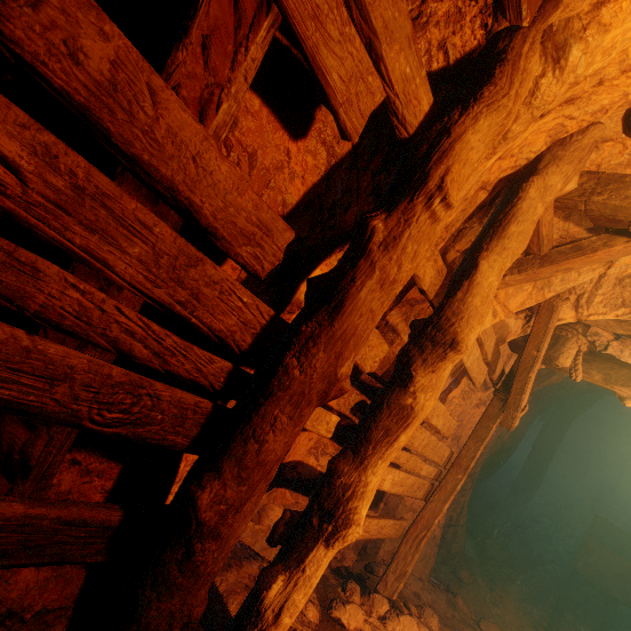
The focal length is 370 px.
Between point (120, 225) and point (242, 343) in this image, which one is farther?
point (242, 343)

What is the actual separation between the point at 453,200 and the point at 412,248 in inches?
10.6

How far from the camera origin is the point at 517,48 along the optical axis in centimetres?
182

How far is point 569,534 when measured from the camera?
32.3ft

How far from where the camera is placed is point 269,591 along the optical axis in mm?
2204

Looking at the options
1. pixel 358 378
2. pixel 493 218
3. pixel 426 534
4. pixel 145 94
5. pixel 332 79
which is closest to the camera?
pixel 145 94

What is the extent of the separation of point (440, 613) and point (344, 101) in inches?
263

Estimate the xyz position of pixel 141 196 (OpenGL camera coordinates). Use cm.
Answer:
(-55, 37, -117)

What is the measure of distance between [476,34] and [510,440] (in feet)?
27.8

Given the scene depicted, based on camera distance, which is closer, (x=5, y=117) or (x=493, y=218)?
(x=5, y=117)

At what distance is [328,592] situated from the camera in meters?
3.99

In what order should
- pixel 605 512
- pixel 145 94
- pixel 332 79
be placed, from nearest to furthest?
pixel 145 94 < pixel 332 79 < pixel 605 512

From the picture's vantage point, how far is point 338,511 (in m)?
2.27

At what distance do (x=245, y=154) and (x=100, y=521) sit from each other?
156 cm

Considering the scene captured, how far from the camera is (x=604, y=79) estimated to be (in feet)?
7.34

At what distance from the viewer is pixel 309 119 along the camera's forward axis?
169 centimetres

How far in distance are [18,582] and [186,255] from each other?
132 centimetres

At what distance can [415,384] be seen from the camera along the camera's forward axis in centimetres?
238

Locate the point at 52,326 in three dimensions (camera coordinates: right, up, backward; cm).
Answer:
(-78, -3, -108)

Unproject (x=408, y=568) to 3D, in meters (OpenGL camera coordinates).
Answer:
(1.11, -3.01, -4.22)

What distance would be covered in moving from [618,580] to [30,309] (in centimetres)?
981

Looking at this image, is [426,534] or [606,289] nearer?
[606,289]

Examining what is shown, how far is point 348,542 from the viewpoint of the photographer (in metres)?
2.24
